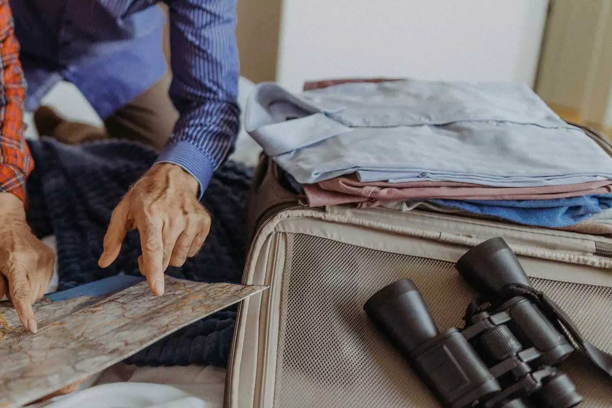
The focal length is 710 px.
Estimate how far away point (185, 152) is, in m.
0.90
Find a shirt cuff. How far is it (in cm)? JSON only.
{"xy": [189, 162], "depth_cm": 88.8}
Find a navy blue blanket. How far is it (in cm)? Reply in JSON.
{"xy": [86, 219], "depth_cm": 94.4}
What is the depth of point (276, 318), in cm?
71.9
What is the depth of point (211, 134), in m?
0.94
